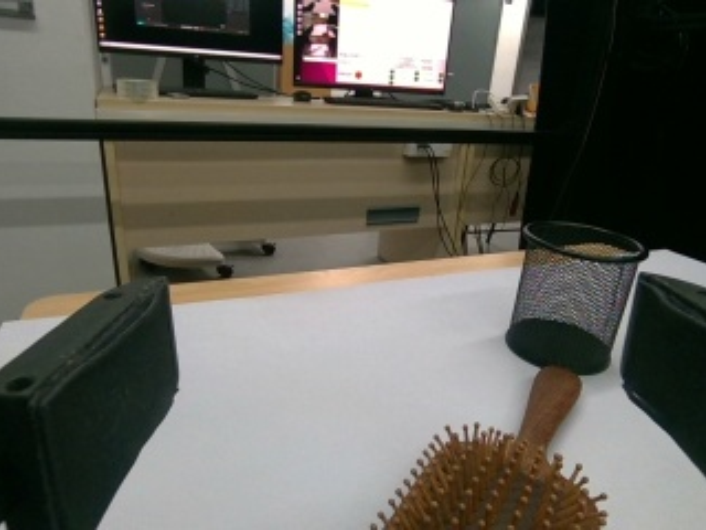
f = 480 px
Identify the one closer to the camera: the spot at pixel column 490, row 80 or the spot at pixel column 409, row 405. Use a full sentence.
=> From the camera's viewpoint, the closer of the spot at pixel column 490, row 80 and the spot at pixel column 409, row 405 is the spot at pixel column 409, row 405.
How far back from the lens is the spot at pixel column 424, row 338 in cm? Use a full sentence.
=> The distance between the camera and the spot at pixel column 424, row 338 comes out to 40.2 centimeters.
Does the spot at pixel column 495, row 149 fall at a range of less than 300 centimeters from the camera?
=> yes
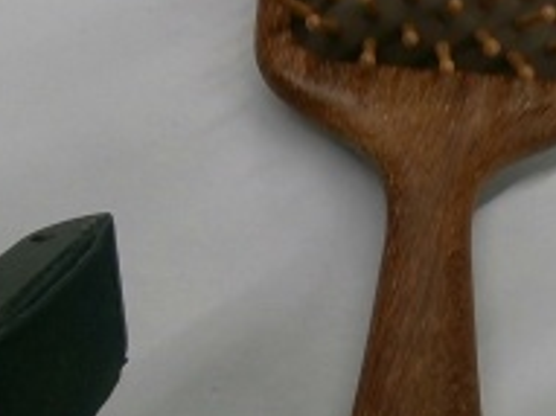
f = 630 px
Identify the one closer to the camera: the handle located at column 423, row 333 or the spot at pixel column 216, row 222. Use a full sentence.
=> From the camera's viewpoint, the closer of the handle located at column 423, row 333 and the spot at pixel column 216, row 222 is the handle located at column 423, row 333.
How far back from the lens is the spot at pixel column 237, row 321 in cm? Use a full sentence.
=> The distance between the camera and the spot at pixel column 237, row 321 comes out to 13.3 centimeters.
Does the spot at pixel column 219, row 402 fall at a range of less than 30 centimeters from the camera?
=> yes
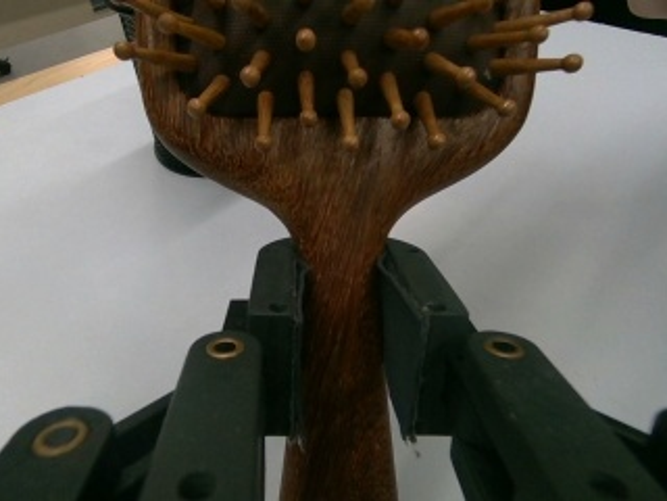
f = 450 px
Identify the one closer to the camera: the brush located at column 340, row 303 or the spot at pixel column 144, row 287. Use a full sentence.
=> From the camera's viewpoint, the closer of the brush located at column 340, row 303 and the spot at pixel column 144, row 287 is the brush located at column 340, row 303.
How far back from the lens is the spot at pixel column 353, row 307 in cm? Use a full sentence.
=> The distance between the camera and the spot at pixel column 353, row 307 comes out to 8.2 centimeters.
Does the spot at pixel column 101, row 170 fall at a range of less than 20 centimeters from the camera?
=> no
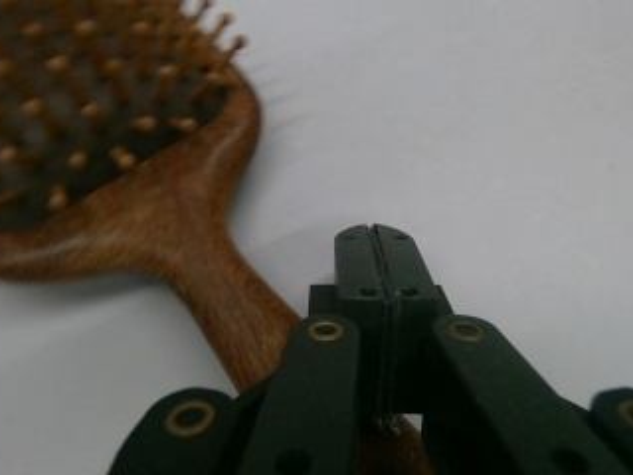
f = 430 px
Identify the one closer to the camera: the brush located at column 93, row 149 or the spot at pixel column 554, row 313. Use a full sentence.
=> From the camera's viewpoint, the closer of the brush located at column 93, row 149 and the spot at pixel column 554, row 313 is the brush located at column 93, row 149.
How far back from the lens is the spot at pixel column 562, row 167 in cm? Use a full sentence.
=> The distance between the camera and the spot at pixel column 562, row 167 comes out to 13.5 centimeters.
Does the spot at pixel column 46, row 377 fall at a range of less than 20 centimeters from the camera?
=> yes
